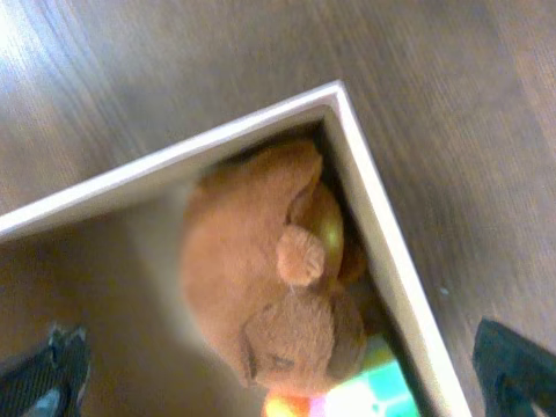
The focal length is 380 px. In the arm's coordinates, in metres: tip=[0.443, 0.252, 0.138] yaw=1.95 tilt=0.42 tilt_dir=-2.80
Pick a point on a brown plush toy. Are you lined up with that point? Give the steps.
Brown plush toy: pixel (271, 260)
Where the gripper would land: (270, 288)
Offset right in the image: about 0.001 m
Offset up in the image: about 0.013 m
Image right, in the arm's axes = (cos(yaw), sin(yaw)) = (cos(1.95), sin(1.95)) = (-0.370, 0.929)
Image up, in the arm's axes = (-sin(yaw), cos(yaw)) = (-0.929, -0.370)
Move = offset right * image right + offset up * image up = 0.001 * (-0.370, 0.929) + 0.013 * (-0.929, -0.370) = (-0.012, -0.004) m
Goal = tip + move = (0.443, 0.252) + (-0.012, -0.004) = (0.431, 0.248) m
Distance to move = sqrt((-0.012)^2 + (-0.004)^2) = 0.013 m
Lined up (within 0.02 m)? 0.013 < 0.02, so yes
